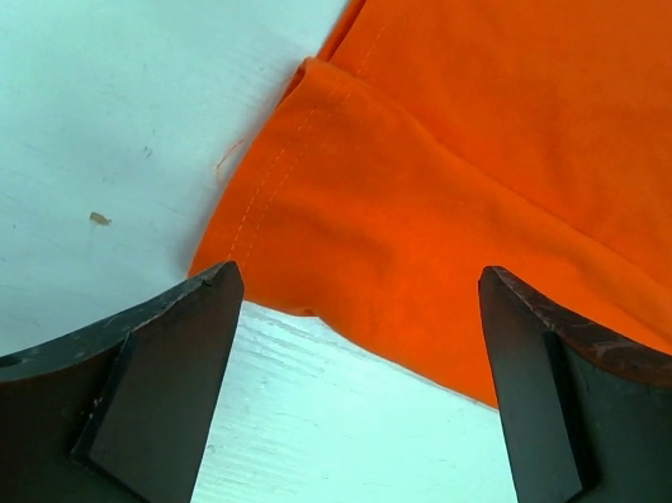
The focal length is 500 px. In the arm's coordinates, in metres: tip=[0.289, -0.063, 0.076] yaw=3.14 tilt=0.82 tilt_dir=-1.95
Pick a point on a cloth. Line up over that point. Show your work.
Cloth: at (544, 95)
Spot straight below the gripper: (313, 243)
Offset right in the picture ≈ 0.109 m
Offset up in the picture ≈ 0.062 m
Picture right, in the arm's axes = (cos(yaw), sin(yaw)) = (cos(3.14), sin(3.14)) = (-1.000, 0.002)
Picture up, in the arm's axes = (-sin(yaw), cos(yaw)) = (-0.002, -1.000)
Move = offset right · picture right + offset up · picture up = 0.109 · (-1.000, 0.002) + 0.062 · (-0.002, -1.000) = (-0.109, -0.062) m
New position = tip + move = (0.289, -0.063) + (-0.109, -0.062) = (0.180, -0.125) m
Length of the move = √((-0.109)² + (-0.062)²) = 0.125 m
Already lined up (within 0.02 m)? 0.125 ≥ 0.02, so no
